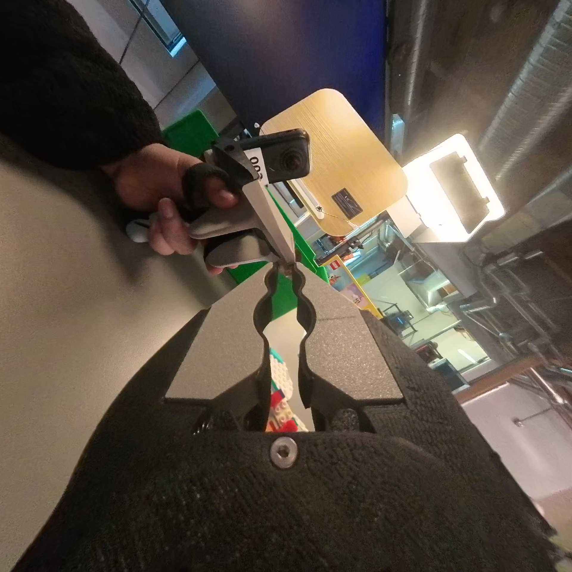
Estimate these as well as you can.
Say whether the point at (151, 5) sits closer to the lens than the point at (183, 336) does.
No.
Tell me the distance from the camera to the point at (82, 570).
3.7 cm.
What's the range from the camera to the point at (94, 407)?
11.3 cm.
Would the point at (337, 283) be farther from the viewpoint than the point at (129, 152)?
Yes.
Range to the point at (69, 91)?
16.0 cm.
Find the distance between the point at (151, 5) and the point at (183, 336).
301.1 cm.
